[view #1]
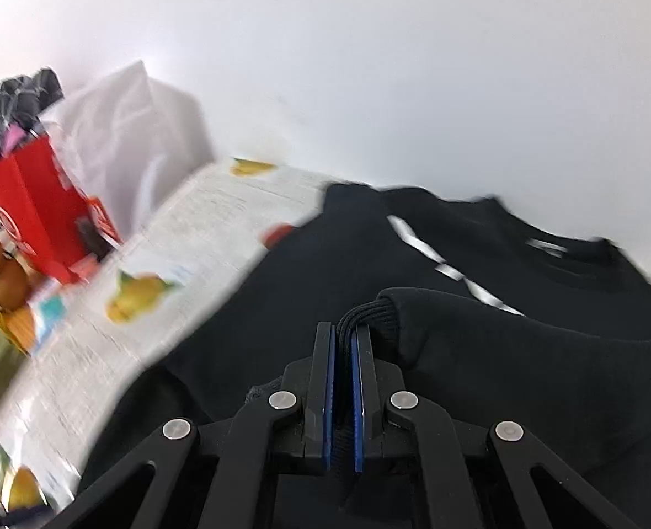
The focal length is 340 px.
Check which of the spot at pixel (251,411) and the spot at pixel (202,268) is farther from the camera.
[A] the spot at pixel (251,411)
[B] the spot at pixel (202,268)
[B]
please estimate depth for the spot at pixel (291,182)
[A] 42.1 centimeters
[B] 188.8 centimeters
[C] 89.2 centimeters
[A]
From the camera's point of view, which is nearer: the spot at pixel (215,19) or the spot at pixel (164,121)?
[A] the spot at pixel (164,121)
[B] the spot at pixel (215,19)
[B]
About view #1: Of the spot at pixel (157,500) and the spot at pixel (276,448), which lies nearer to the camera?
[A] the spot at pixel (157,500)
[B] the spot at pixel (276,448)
[A]
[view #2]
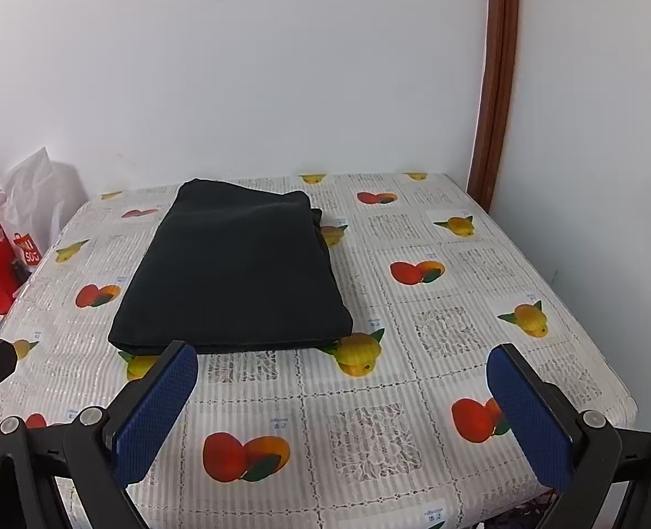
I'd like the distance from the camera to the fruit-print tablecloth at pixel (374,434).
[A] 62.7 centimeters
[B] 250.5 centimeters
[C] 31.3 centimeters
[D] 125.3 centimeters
[C]
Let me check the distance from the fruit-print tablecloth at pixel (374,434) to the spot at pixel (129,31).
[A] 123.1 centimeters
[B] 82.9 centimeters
[B]
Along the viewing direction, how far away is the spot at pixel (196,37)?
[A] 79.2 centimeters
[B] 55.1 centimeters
[B]
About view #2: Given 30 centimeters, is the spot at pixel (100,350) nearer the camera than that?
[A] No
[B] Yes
[A]
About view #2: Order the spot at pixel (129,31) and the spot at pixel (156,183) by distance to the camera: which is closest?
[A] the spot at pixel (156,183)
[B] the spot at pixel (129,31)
[B]
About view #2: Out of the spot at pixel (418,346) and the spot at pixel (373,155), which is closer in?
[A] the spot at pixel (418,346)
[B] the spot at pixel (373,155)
[A]
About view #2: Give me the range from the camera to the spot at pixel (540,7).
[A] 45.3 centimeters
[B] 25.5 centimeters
[A]
